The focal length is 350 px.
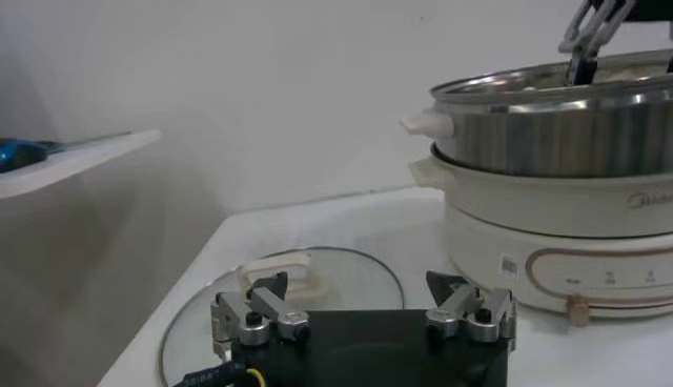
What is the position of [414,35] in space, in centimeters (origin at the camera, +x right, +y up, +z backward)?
(14.1, 30.4, -64.9)

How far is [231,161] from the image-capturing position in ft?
2.388

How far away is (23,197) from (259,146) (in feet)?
1.752

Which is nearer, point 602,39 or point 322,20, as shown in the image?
point 602,39

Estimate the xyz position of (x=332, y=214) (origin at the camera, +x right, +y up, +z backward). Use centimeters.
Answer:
(-1.4, -3.3, -67.6)

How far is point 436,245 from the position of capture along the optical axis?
1.652ft

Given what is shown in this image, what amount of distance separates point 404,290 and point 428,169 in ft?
0.485

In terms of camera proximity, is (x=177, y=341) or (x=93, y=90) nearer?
(x=177, y=341)

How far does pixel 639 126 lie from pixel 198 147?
27.42 inches

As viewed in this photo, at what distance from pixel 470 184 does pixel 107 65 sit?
0.702 m

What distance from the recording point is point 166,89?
67.8 cm

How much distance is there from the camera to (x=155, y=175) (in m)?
0.736

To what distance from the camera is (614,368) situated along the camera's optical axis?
280mm

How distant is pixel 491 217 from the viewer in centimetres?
34.6

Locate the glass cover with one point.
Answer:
(347, 278)

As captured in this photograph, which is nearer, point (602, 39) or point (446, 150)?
point (602, 39)

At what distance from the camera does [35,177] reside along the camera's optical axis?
1.170ft

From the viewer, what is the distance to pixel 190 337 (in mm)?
395
